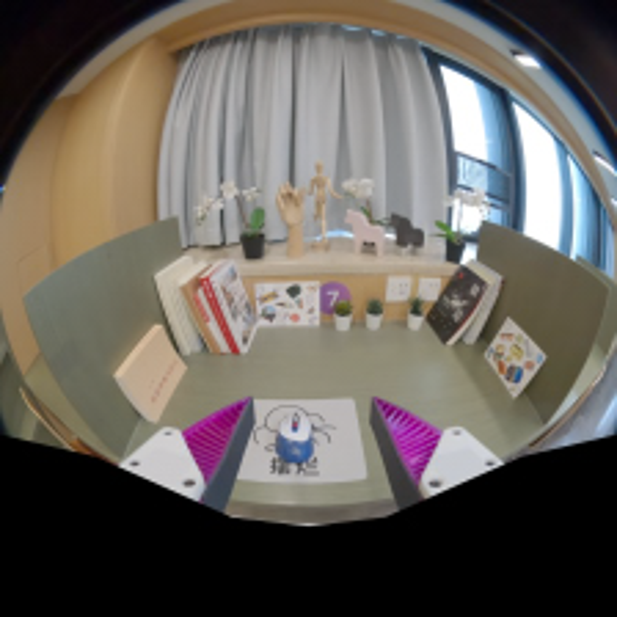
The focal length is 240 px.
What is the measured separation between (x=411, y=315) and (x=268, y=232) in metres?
0.676

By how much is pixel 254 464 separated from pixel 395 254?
0.776 metres

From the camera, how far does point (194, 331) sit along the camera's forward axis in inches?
26.26

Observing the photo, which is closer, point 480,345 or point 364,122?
point 480,345

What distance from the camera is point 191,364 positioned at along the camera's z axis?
62.9cm

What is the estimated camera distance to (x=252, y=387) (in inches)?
22.17

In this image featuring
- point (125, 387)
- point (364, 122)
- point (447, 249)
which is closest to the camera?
point (125, 387)

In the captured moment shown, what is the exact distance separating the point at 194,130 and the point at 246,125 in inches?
10.15

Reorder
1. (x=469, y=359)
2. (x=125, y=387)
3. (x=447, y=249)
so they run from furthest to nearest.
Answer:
1. (x=447, y=249)
2. (x=469, y=359)
3. (x=125, y=387)

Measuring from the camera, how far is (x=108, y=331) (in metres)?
0.369

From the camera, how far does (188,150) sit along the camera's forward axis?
2.769 feet

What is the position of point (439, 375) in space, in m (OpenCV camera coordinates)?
(0.350, 0.184, 0.563)

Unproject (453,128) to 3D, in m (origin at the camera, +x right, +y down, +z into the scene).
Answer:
(0.821, -1.024, 0.867)

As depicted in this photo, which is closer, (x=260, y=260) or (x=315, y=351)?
(x=315, y=351)

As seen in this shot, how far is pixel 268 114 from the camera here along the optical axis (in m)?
0.782

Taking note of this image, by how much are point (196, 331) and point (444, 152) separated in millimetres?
1295

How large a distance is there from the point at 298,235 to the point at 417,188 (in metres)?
0.636

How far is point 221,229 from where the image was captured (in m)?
0.971

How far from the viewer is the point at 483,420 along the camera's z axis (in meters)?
0.402

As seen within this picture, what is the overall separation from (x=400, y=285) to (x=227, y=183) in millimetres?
645

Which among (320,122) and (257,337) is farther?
(320,122)

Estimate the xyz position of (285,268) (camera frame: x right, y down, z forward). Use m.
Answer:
(-0.076, -0.124, 0.755)

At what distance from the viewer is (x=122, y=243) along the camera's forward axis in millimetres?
410
